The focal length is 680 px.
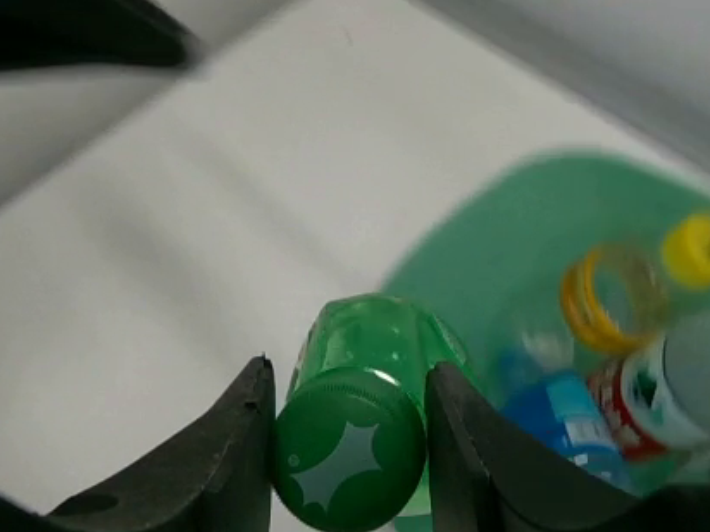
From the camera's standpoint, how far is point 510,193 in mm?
351

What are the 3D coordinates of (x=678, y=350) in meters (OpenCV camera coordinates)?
(0.149, 0.039, 0.309)

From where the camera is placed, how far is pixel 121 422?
23.18 inches

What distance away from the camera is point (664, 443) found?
0.32 metres

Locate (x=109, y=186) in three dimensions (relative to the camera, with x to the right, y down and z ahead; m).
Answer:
(-0.264, -0.085, 0.732)

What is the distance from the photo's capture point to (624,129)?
63.2 centimetres

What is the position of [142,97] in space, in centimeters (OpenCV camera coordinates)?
(-28.4, -22.5, 90.9)

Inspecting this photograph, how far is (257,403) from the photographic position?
116mm

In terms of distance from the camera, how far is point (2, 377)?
0.64 metres

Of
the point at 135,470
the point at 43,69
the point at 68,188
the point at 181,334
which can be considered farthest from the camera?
the point at 68,188

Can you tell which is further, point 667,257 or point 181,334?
point 181,334

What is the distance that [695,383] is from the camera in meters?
0.30

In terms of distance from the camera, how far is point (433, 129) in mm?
678

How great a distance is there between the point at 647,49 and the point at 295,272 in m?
0.42

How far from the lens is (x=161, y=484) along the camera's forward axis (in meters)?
0.08

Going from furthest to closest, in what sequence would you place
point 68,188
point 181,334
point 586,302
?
point 68,188 > point 181,334 > point 586,302

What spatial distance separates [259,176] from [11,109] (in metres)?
0.35

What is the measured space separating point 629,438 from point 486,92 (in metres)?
0.44

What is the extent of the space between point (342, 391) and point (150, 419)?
0.49 meters

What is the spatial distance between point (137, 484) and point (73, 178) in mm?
736

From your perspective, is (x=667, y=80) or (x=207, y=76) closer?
(x=667, y=80)

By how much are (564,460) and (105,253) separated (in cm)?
66.0

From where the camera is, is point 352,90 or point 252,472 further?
point 352,90
